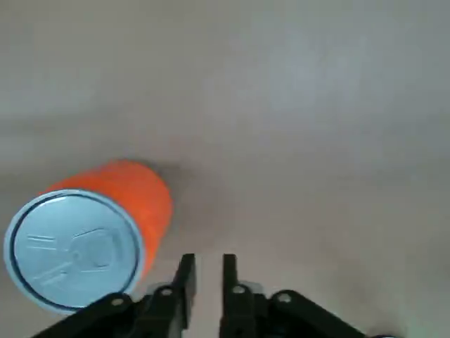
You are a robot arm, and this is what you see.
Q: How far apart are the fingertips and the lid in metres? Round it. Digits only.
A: 0.26
